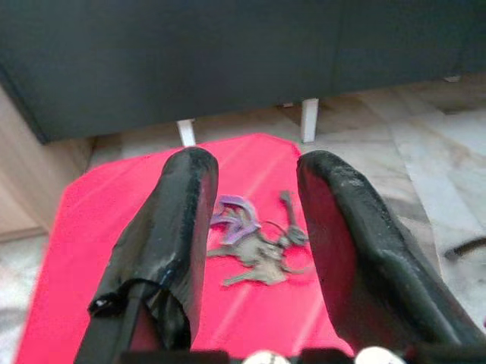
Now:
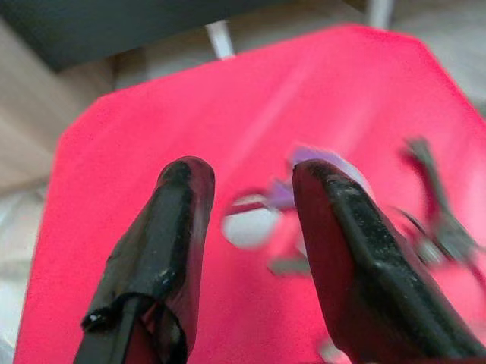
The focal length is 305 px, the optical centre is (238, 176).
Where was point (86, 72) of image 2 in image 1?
[69, 147]
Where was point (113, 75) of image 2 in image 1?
[90, 152]
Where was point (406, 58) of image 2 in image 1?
[287, 151]
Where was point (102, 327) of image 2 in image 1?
on the gripper
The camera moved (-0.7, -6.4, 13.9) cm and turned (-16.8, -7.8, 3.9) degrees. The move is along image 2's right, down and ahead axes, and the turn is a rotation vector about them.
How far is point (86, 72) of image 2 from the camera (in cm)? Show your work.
Same point in image 1: (69, 147)
Lens distortion: small
Corrected for the turn = (69, 147) rotated by (16.8, 7.8, -3.9) degrees = (106, 67)
Shift in x = 106 - 86 = 20 px
Pixels from centre = 106 - 238 = -132 px
Depth = (focal length × move right - pixels from centre × move ahead) / shift = (305 × (-0.7) - (-132) × 13.9) / 20 = (-213.5 - (-1834.8)) / 20 = 1621.3 / 20 = 81.1 cm
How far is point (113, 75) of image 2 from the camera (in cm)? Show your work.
Same point in image 1: (90, 152)
Lens distortion: small
Corrected for the turn = (90, 152) rotated by (16.8, 7.8, -3.9) degrees = (127, 70)
Shift in x = 127 - 113 = 14 px
Pixels from centre = 127 - 238 = -111 px
Depth = (focal length × move right - pixels from centre × move ahead) / shift = (305 × (-0.7) - (-111) × 13.9) / 14 = (-213.5 - (-1542.9)) / 14 = 1329.4 / 14 = 95.0 cm
